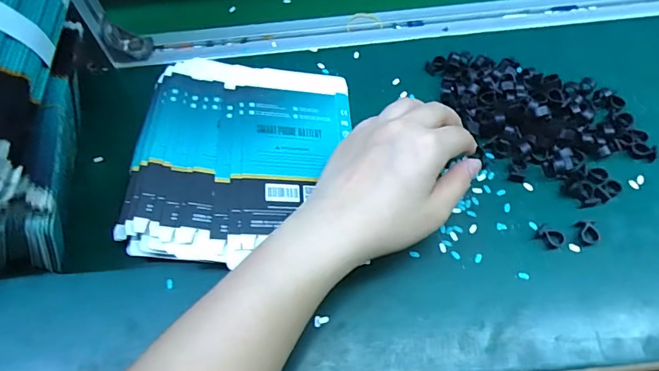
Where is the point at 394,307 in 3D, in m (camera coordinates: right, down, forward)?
(0.044, 0.083, 0.288)

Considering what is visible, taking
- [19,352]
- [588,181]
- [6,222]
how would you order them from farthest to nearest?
[588,181]
[19,352]
[6,222]

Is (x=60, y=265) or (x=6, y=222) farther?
(x=60, y=265)

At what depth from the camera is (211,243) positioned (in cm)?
28.6

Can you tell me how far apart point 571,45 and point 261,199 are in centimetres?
32.2

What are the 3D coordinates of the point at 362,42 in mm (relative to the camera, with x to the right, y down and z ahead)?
(30, -134, 405)

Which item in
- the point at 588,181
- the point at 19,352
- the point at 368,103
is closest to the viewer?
the point at 19,352

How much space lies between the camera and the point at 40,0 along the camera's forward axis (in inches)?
10.87

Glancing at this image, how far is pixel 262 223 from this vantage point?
297 mm

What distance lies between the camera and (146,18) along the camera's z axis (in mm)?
416

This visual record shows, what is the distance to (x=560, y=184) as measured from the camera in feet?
1.080

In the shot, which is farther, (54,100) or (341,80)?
(341,80)

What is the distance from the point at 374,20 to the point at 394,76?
74 mm

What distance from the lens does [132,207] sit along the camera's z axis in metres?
0.296

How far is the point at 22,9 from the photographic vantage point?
0.261m

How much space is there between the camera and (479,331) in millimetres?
279

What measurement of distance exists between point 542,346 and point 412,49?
26.9cm

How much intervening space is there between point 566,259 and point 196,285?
10.25 inches

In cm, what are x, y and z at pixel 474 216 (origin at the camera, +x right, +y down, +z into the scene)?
(10.8, 2.3, 31.8)

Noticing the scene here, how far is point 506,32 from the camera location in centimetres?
41.3

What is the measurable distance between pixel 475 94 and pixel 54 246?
33.6 cm

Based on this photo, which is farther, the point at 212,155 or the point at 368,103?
the point at 368,103

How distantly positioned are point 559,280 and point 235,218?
8.99 inches
